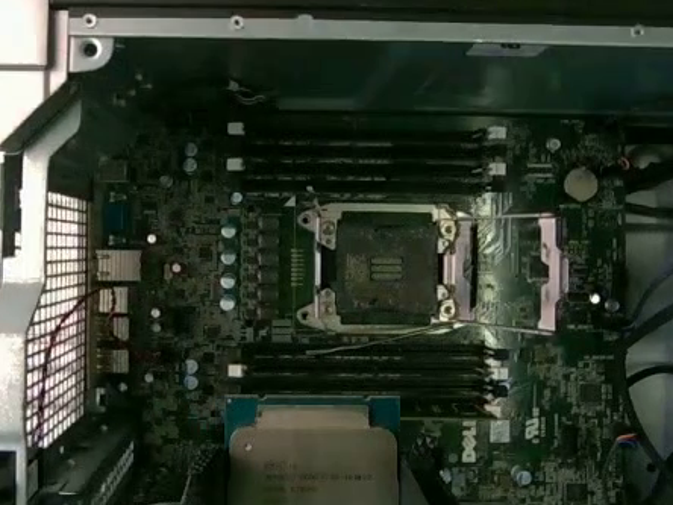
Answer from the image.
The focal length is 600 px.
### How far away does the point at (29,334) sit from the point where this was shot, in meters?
approximately 0.194 m

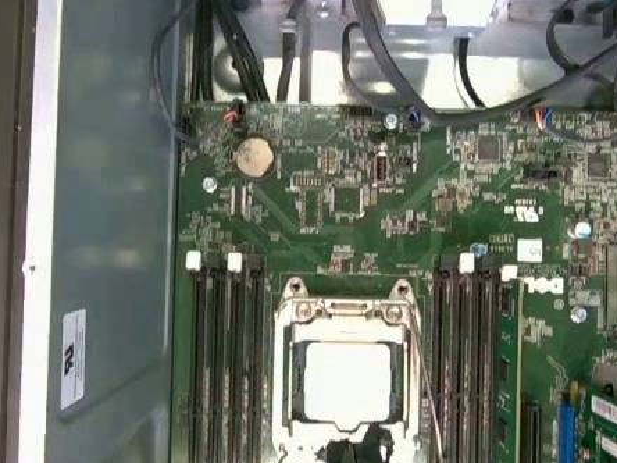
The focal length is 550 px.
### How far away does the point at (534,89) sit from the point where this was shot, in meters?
approximately 0.305 m

